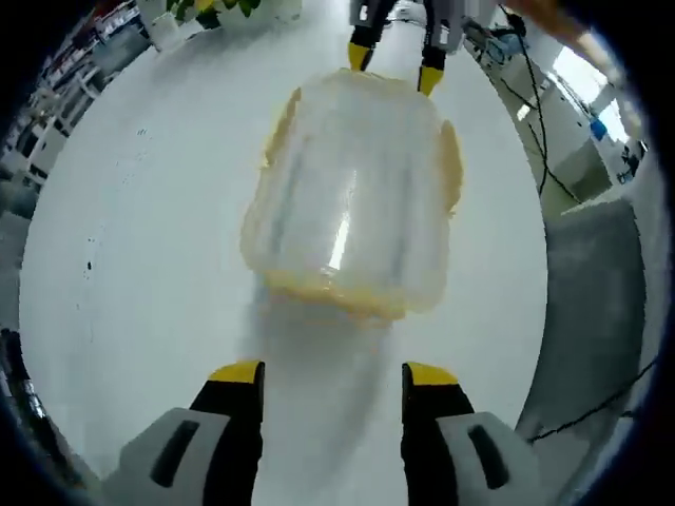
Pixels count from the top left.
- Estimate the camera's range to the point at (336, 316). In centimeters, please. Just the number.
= 17
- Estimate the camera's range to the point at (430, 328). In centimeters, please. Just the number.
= 17
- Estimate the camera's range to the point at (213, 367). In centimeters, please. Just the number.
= 15
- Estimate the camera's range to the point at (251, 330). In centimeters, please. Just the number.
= 16
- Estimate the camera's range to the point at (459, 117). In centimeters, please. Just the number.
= 23
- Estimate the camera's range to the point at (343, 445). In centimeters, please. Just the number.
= 14
